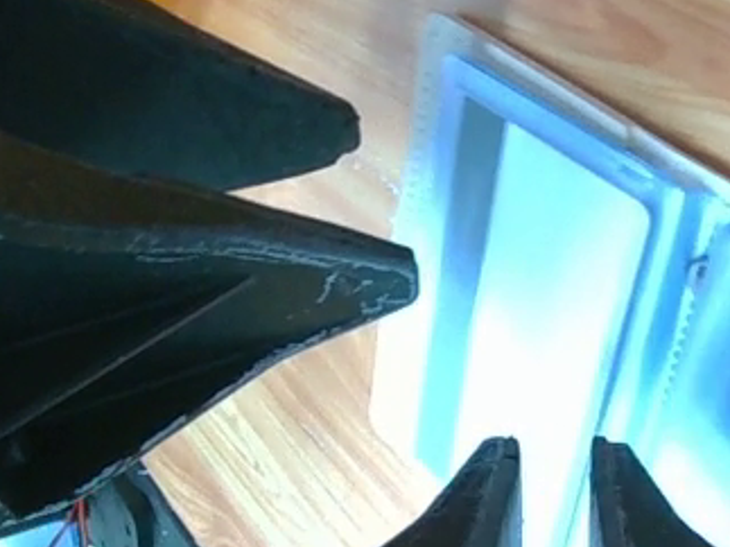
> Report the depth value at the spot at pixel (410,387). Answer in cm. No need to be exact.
The camera sees the spot at pixel (410,387) at a depth of 24 cm.
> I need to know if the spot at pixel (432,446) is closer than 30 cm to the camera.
yes
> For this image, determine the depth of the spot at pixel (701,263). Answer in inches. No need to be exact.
The spot at pixel (701,263) appears at a camera distance of 6 in.
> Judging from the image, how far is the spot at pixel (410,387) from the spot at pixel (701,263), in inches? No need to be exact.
In the real scene, the spot at pixel (410,387) and the spot at pixel (701,263) are separated by 4 in, point to point.
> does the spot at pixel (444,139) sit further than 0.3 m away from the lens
no
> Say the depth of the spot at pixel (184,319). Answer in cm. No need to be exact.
The camera is separated from the spot at pixel (184,319) by 16 cm.
